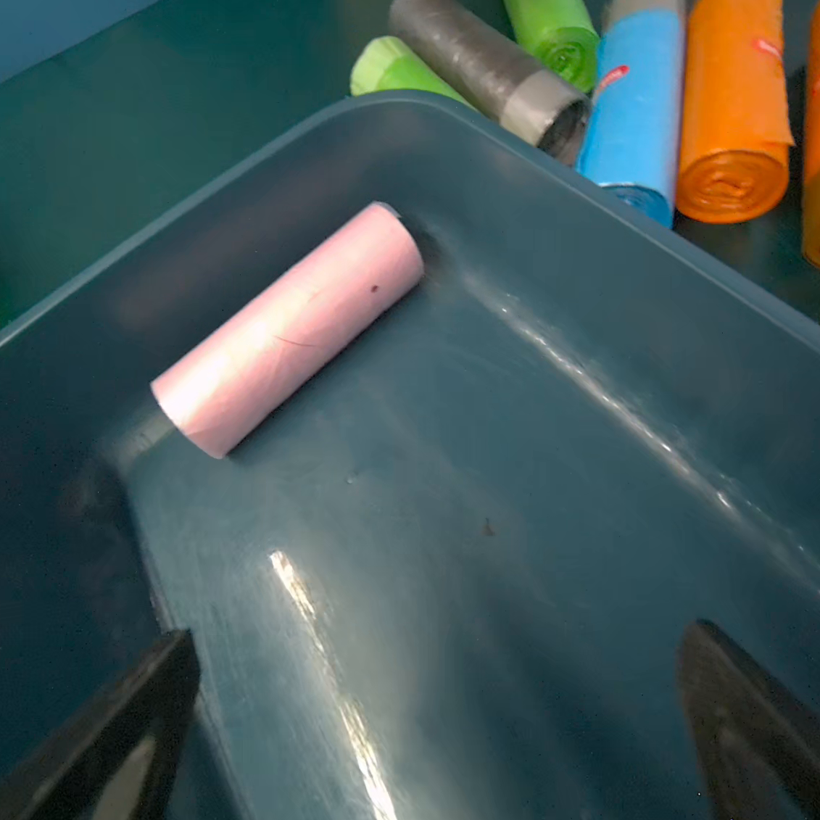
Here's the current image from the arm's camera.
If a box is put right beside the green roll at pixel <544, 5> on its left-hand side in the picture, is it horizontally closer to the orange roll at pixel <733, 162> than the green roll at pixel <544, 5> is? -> no
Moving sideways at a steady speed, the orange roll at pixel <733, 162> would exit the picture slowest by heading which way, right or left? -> left
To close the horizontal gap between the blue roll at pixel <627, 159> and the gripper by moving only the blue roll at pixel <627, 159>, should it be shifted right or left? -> left
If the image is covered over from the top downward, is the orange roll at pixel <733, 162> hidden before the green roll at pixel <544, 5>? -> no
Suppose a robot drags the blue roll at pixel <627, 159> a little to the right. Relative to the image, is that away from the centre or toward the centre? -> away from the centre
